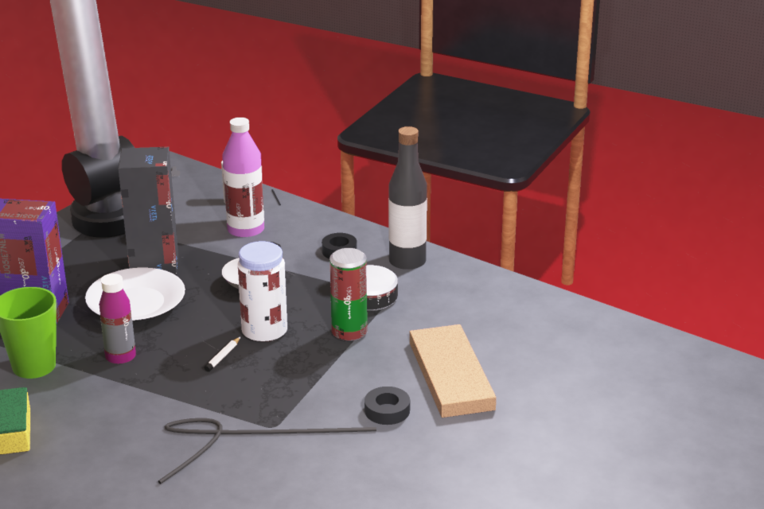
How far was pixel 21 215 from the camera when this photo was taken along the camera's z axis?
6.835 feet

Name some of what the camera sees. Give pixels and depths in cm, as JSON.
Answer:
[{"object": "pencil", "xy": [221, 355], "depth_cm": 207.4}, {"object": "cup", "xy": [29, 330], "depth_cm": 198.9}]

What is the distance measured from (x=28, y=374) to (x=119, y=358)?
0.426 feet

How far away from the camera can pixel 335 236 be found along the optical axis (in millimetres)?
2348

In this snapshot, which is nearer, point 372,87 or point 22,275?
point 22,275

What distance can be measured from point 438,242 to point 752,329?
0.799m

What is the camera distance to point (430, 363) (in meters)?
2.030

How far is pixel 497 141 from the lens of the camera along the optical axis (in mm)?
3031

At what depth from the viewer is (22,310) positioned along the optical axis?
205.9cm

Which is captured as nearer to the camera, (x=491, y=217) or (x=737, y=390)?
(x=737, y=390)

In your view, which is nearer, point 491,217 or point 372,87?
point 491,217

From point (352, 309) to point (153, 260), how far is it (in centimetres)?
37.0

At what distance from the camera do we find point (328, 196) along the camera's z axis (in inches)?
149.03

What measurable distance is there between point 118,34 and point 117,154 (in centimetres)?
250.9

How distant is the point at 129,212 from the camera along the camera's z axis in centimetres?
221.5

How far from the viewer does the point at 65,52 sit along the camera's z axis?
2262 millimetres

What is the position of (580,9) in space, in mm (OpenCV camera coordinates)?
(424, -523, 3066)

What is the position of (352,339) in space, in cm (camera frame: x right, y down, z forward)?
(-4.4, 12.6, 211.4)
